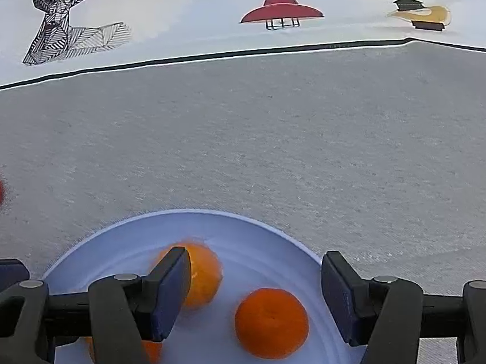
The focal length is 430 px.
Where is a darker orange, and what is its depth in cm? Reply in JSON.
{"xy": [271, 323], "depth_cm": 20.1}
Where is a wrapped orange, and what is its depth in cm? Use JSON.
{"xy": [202, 273], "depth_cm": 21.5}
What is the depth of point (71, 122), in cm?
33.4
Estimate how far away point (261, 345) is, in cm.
20.0
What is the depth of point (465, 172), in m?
0.280
